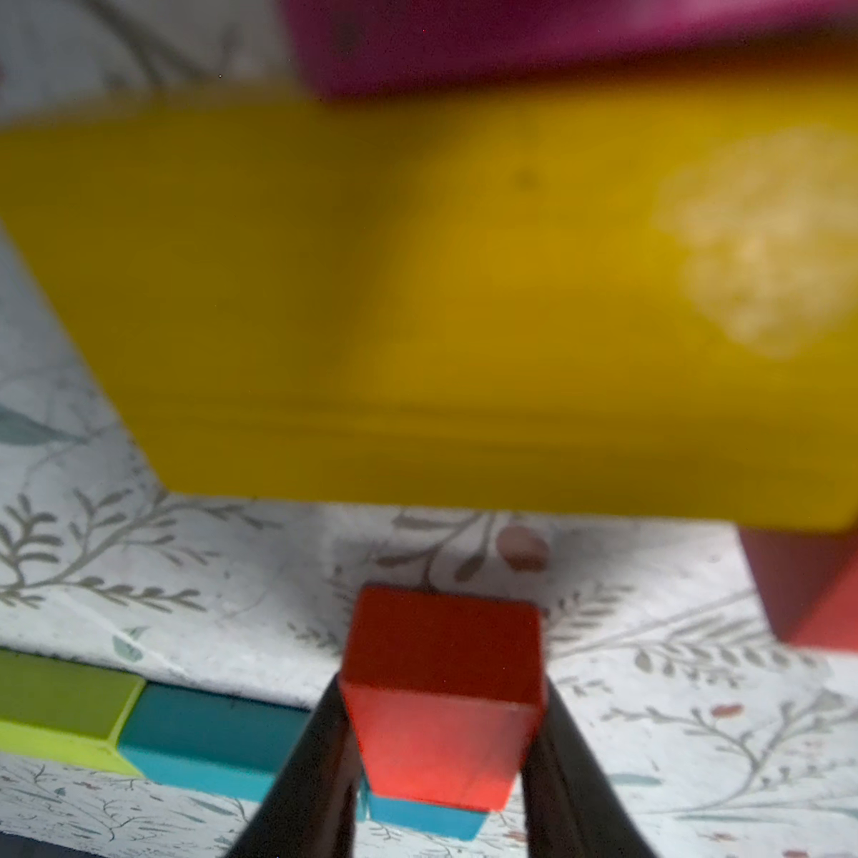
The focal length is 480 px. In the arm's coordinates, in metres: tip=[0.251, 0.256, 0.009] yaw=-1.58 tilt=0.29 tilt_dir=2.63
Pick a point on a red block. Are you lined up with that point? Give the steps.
Red block: pixel (441, 668)
Going straight down, the gripper lands at: (450, 694)
Offset right in the image ≈ 0.000 m
Offset up in the image ≈ 0.029 m
Image right, in the arm's axes = (cos(yaw), sin(yaw)) = (cos(-1.58), sin(-1.58)) = (-0.009, -1.000)
Image up, in the arm's axes = (-sin(yaw), cos(yaw)) = (1.000, -0.009)
Move = offset right * image right + offset up * image up = 0.000 * (-0.009, -1.000) + 0.029 * (1.000, -0.009) = (0.029, 0.000) m
Goal = tip + move = (0.251, 0.256) + (0.029, 0.000) = (0.280, 0.256) m
Length of the move = sqrt(0.029^2 + 0.000^2) = 0.029 m
Lined up (within 0.02 m)? 0.029 >= 0.02, so no
